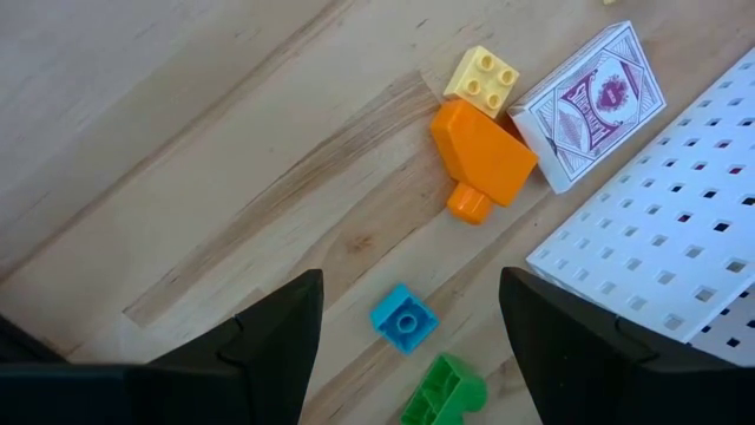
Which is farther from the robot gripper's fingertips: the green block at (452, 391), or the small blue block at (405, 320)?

green block

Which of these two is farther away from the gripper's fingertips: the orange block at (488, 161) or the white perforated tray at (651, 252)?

white perforated tray

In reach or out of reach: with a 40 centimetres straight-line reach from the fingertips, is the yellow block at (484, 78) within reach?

Yes

